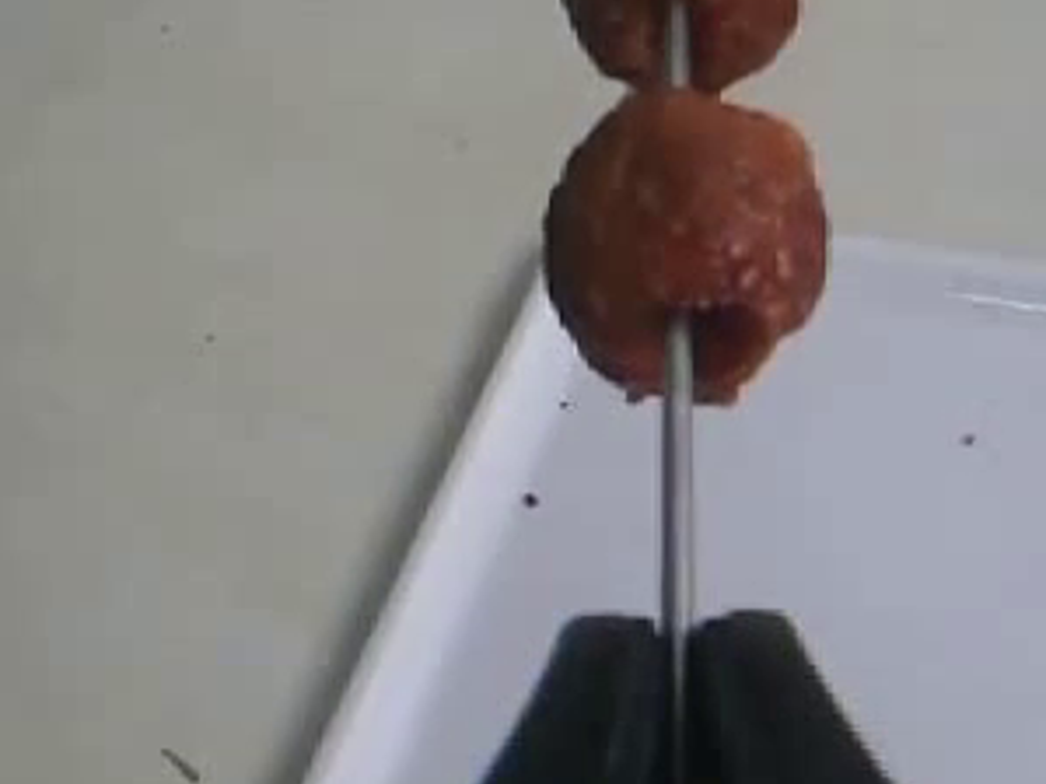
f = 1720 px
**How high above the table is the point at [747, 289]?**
280 mm

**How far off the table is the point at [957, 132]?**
0 mm

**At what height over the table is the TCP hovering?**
257 mm

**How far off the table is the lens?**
370 mm

